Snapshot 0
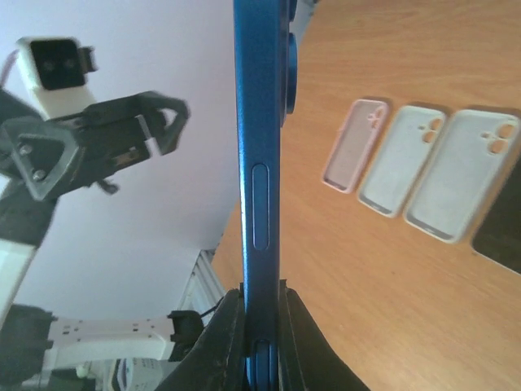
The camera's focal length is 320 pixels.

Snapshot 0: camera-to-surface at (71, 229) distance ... 754 mm
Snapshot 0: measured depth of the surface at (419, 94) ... 444 mm
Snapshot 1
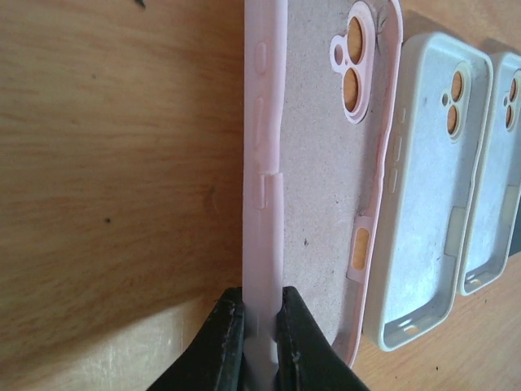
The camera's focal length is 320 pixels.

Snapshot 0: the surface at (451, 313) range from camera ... 342 mm
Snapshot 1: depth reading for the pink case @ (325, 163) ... 117 mm
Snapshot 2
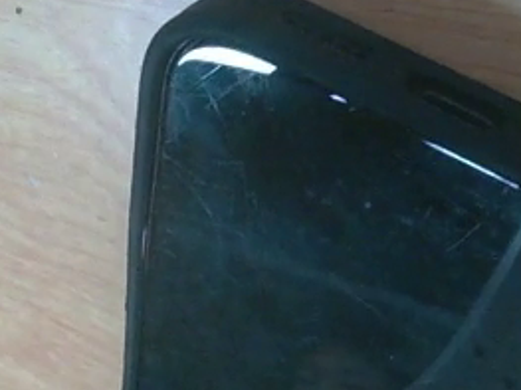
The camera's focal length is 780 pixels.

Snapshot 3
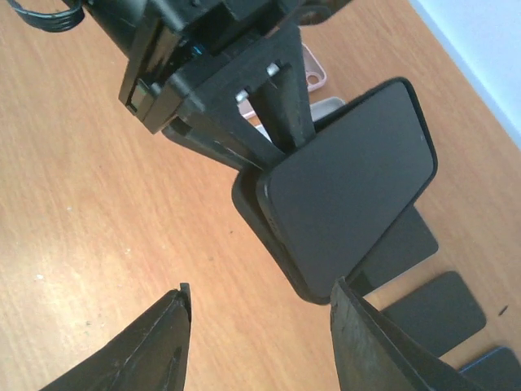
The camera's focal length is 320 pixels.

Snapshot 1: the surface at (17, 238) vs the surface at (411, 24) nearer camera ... the surface at (17, 238)
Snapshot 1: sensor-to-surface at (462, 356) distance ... 264 mm
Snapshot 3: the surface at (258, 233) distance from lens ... 158 mm
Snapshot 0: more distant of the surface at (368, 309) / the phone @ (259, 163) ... the surface at (368, 309)
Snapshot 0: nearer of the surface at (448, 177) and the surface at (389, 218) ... the surface at (448, 177)
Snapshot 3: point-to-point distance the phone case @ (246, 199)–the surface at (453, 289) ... 344 mm
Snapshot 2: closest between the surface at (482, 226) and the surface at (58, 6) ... the surface at (482, 226)
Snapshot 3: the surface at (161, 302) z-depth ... 80 mm
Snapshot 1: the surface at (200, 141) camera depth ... 92 mm
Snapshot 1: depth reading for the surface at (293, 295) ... 85 mm
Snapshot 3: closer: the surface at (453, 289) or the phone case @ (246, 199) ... the phone case @ (246, 199)
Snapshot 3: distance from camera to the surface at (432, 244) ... 387 mm
